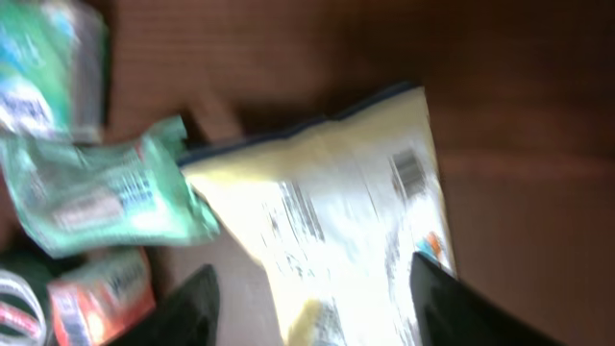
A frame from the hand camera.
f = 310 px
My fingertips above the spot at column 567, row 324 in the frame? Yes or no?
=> yes
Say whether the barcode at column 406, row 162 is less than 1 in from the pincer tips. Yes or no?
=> no
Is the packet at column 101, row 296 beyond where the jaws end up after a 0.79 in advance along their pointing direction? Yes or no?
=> yes
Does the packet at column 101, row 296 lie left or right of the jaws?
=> left
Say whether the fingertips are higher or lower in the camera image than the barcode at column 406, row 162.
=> lower
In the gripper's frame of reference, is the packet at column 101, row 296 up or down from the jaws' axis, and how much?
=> 2.2 in down
